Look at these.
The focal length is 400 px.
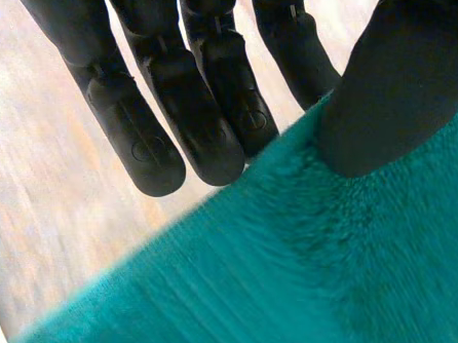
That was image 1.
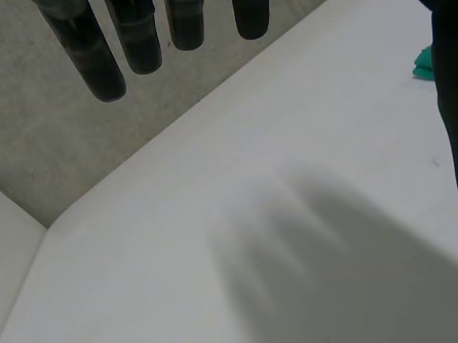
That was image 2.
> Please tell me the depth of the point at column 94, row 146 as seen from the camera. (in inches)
27 in.
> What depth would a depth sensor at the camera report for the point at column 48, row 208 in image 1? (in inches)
25 in.
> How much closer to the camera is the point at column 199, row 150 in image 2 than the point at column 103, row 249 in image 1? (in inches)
6 in.
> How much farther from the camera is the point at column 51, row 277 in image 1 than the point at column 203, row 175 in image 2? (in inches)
8 in.
